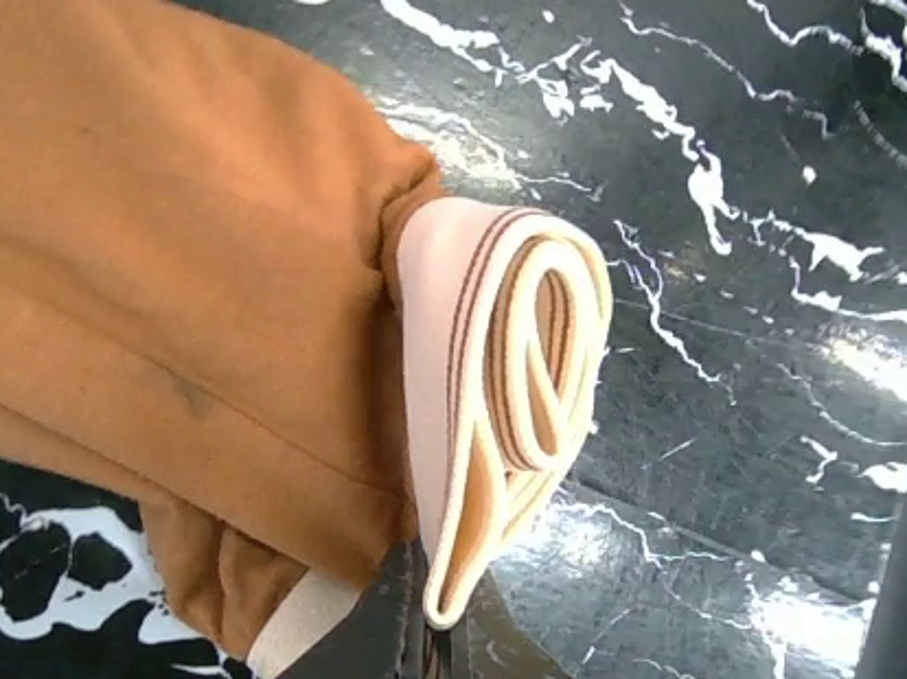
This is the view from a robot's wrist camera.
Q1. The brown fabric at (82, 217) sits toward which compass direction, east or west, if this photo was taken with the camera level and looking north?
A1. West

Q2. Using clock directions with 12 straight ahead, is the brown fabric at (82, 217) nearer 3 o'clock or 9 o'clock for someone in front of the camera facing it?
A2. 3 o'clock

